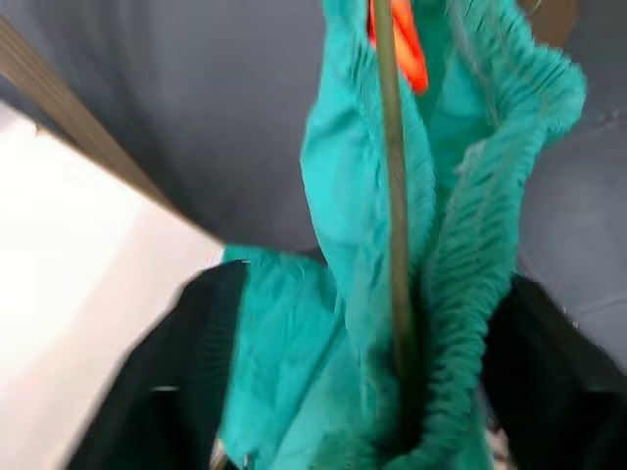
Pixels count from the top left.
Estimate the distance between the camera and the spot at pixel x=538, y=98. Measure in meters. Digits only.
0.077
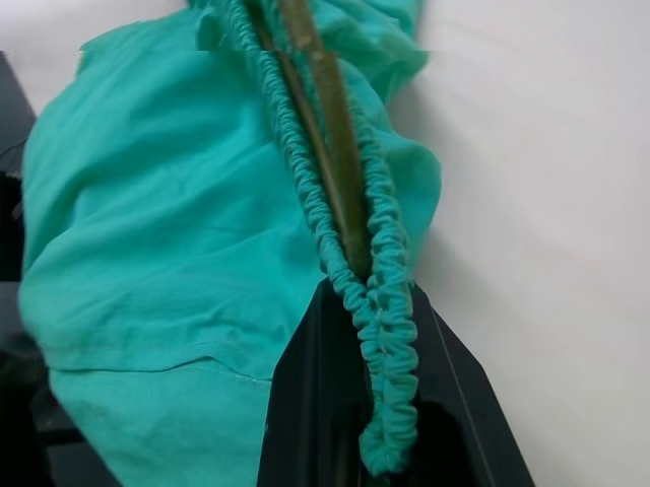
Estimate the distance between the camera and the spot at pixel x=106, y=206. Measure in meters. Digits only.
0.151
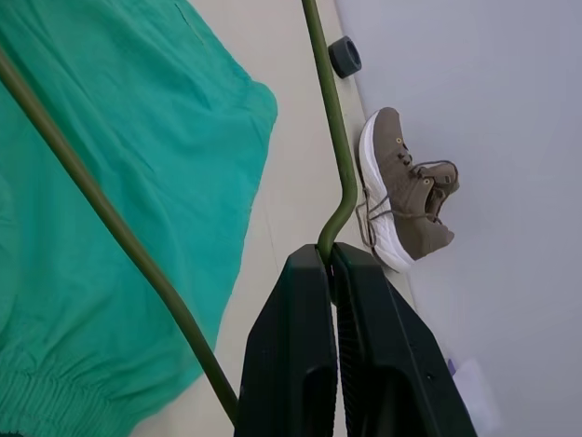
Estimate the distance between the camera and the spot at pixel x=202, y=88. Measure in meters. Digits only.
0.312
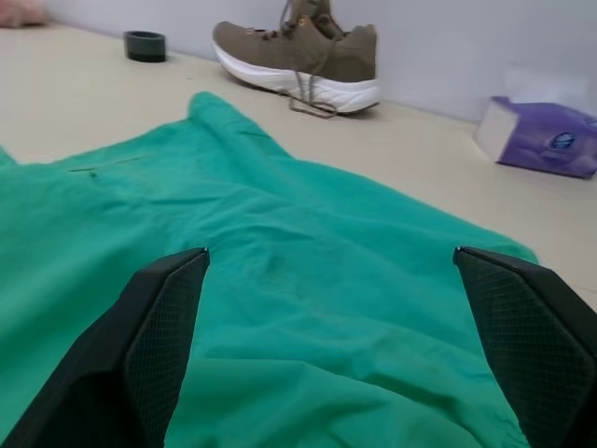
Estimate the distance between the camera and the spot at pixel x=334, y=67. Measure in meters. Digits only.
0.475
